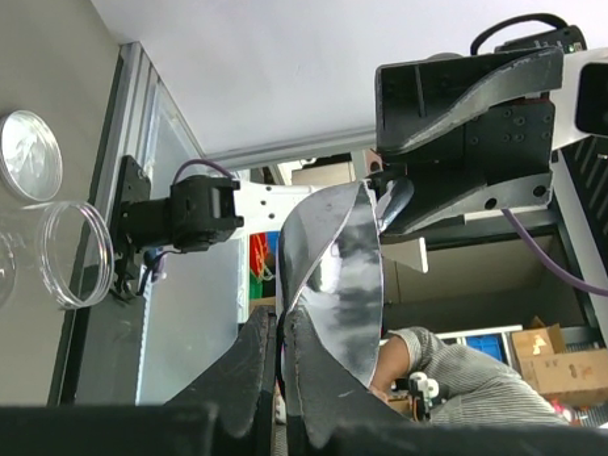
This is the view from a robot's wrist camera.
Range to the spot at pixel x=432, y=316?
Around 420.5 cm.

Taking depth into account, what's the distance between the spot at pixel x=45, y=0 and the spot at pixel x=432, y=316?
Around 400.1 cm.

Determine the additional camera distance of the spot at pixel x=45, y=0 over the spot at pixel x=309, y=409.
Around 48.3 cm.

